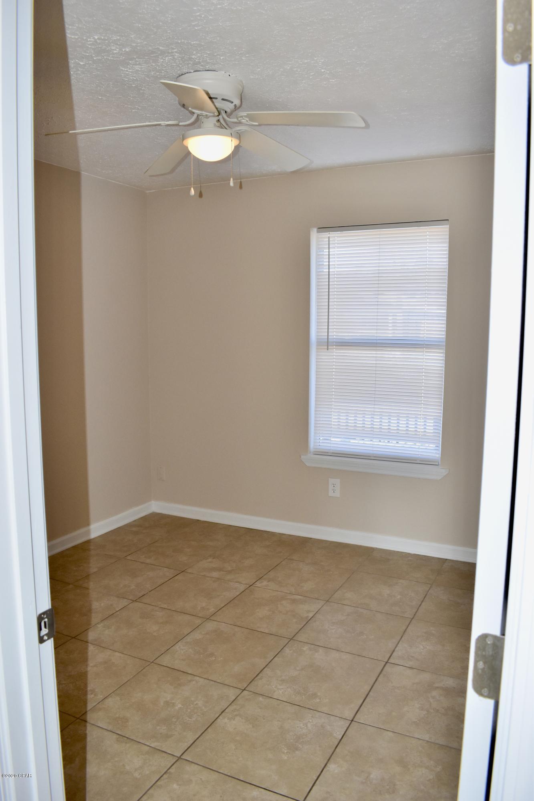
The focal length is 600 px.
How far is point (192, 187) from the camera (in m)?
2.586
